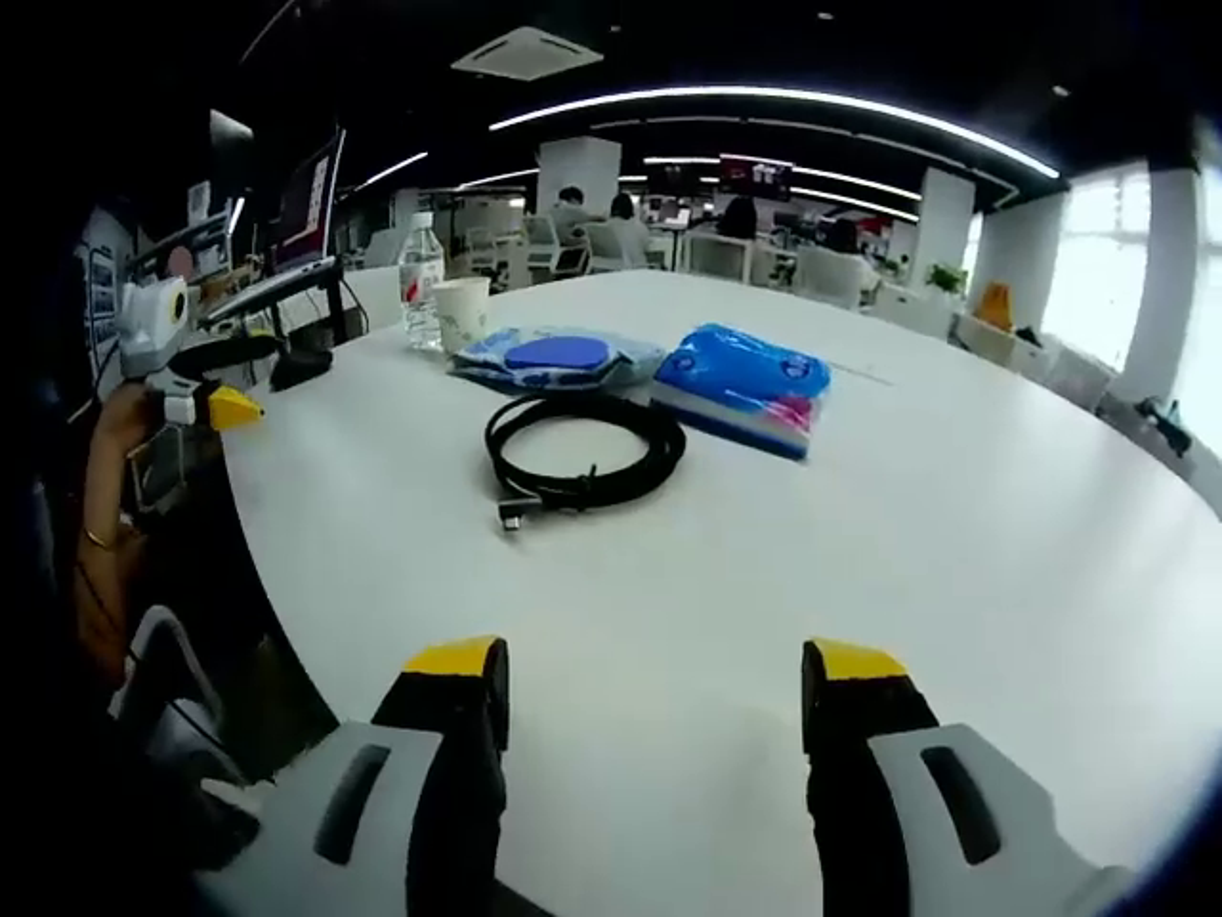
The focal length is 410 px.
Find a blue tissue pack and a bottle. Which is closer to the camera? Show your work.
Blue tissue pack: pixel (749, 390), depth ≈ 28.7 cm
Bottle: pixel (422, 266), depth ≈ 39.8 cm
Comparison: 28.7 < 39.8
Answer: blue tissue pack
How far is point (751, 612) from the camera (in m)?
0.167
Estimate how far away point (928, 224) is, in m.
3.463
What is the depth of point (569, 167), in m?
4.264
